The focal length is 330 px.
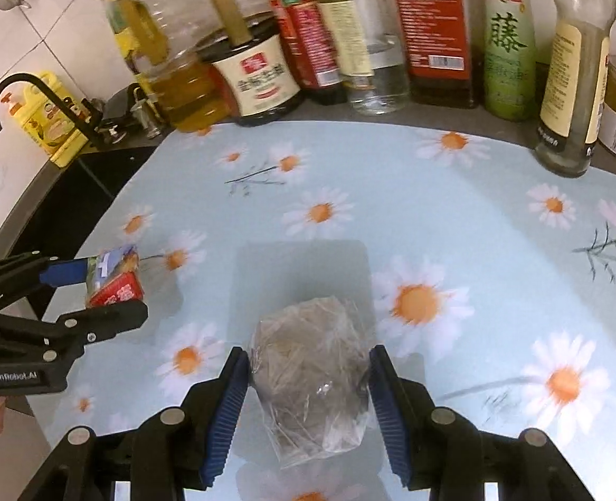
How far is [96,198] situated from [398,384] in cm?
65.5

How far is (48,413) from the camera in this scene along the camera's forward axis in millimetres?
224

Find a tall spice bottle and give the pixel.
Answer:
(572, 62)

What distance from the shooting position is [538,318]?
0.503 ft

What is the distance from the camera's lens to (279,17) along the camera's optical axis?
0.852 feet

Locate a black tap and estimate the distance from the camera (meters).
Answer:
(65, 109), 0.504 meters

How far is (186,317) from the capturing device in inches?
9.18

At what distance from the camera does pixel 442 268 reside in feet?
0.630

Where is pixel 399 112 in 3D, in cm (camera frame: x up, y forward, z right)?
(13.8, 29.3, 9.0)

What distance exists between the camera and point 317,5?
22.5 centimetres

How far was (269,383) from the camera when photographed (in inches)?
3.50

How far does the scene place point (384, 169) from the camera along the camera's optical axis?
0.255 metres

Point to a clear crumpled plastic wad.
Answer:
[313, 374]

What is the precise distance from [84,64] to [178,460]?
833 millimetres

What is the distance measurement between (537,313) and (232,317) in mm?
201

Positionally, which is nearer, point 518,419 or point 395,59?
point 518,419

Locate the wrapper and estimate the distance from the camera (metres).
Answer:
(116,283), 0.176 metres

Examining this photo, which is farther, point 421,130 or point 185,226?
point 185,226

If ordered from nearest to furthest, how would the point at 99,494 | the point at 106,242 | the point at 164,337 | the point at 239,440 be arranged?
the point at 99,494
the point at 239,440
the point at 164,337
the point at 106,242

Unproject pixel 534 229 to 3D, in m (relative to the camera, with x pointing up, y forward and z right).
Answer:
(0.018, 0.184, 0.156)

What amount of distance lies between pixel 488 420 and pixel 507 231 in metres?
0.124
